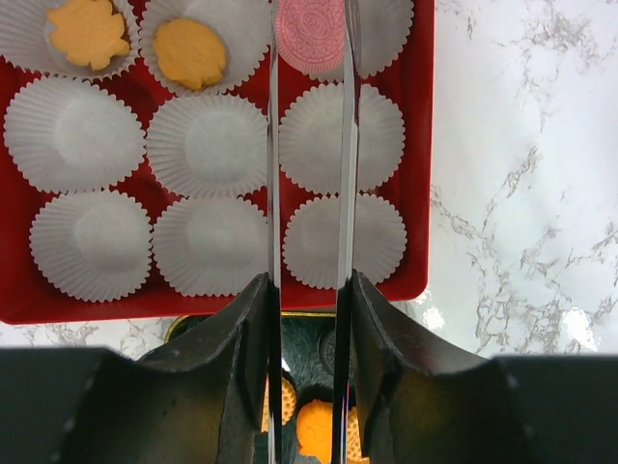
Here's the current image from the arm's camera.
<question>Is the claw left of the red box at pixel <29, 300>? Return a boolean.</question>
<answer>False</answer>
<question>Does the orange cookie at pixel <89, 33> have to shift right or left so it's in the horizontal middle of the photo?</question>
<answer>Right</answer>
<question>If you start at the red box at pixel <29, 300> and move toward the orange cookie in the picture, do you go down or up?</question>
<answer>Up</answer>
